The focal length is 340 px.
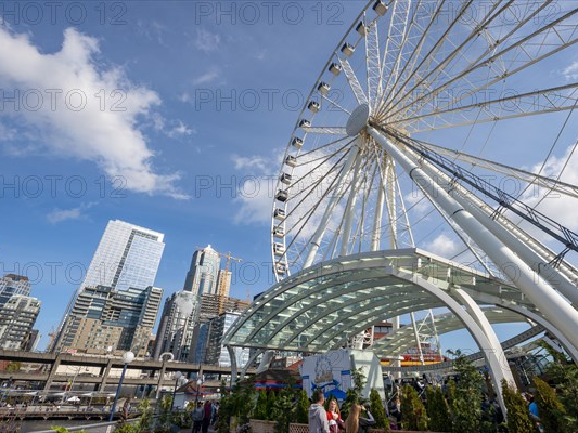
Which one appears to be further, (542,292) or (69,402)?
(69,402)

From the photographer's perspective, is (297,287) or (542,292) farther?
(297,287)

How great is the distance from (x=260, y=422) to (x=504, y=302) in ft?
38.2

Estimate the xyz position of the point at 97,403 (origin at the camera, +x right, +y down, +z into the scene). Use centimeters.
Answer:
(-2661, 2603, 4839)

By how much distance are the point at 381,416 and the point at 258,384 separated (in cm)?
1049

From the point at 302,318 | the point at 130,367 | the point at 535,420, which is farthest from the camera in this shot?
the point at 130,367

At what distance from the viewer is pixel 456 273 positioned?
48.0 feet

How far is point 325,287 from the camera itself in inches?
752

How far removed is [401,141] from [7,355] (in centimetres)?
6878

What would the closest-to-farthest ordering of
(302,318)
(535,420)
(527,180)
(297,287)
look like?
(535,420) → (527,180) → (297,287) → (302,318)

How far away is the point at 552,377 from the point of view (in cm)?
801

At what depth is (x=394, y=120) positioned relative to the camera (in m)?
21.2

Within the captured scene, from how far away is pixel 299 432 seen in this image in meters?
11.5

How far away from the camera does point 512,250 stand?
1110cm

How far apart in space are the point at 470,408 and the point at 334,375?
643 centimetres

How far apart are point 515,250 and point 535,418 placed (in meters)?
4.98

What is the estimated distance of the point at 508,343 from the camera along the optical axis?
20345 millimetres

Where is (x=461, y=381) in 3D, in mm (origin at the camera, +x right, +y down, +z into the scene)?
(5286, 5058, 10212)

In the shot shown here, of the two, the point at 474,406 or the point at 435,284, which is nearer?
the point at 474,406

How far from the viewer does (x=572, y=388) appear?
6.73m

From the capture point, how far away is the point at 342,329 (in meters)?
25.8

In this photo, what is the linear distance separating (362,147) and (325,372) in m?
14.5

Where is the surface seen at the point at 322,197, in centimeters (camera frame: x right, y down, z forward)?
(258, -143, 2564)
